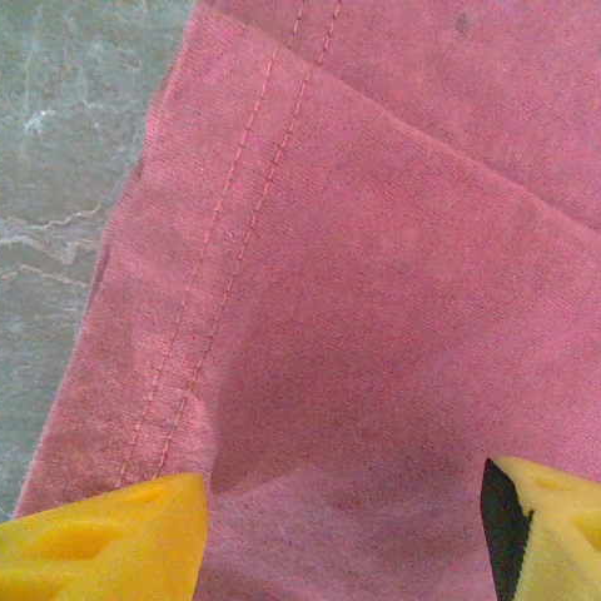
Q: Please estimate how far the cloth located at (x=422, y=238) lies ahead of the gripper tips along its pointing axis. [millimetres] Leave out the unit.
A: 24
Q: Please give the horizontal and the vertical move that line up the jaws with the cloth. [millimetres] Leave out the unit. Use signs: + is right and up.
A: (15, 41)
